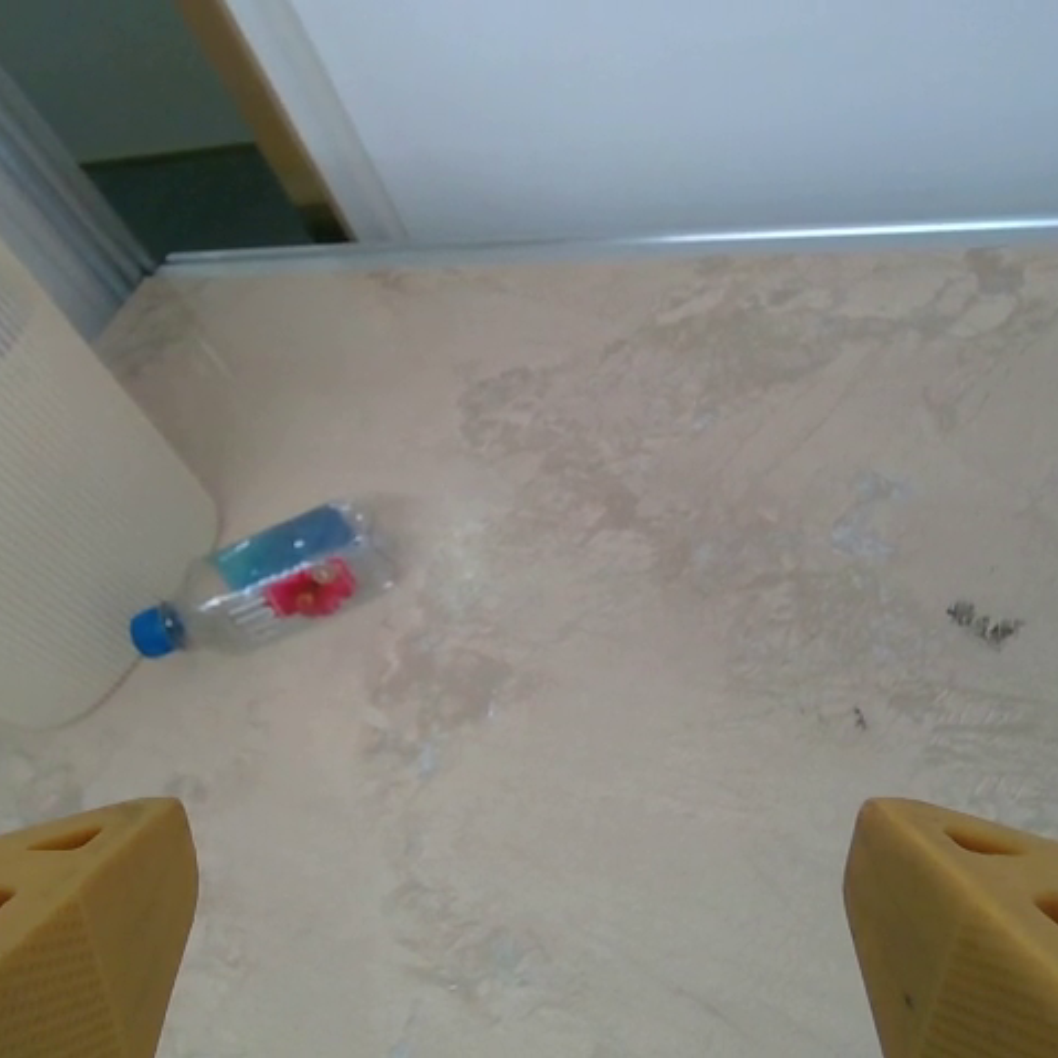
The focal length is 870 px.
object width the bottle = 0.06 meters.
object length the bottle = 0.15 meters.
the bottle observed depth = 0.51 meters.
